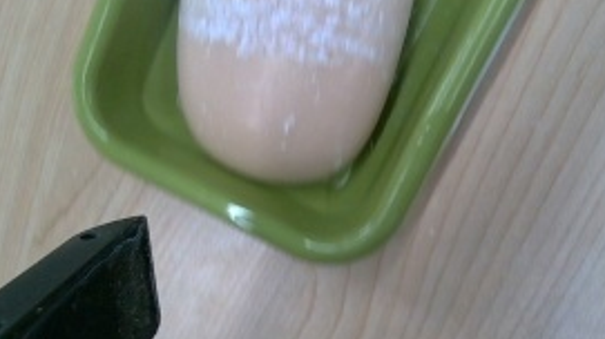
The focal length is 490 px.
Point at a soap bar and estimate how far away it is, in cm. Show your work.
Pixel: (291, 59)
Opposite edges: (179, 70), (394, 70)
Size in pixels = 394 - 179 = 215 px
True size: about 5.3 cm
Distance from the camera = focal length * true size / size in pixels = 490 * 5.3 / 215 = 12.1 cm
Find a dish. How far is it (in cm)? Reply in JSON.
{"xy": [206, 168], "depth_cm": 12.8}
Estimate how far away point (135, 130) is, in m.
0.128
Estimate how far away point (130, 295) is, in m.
0.083
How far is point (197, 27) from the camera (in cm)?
11.5
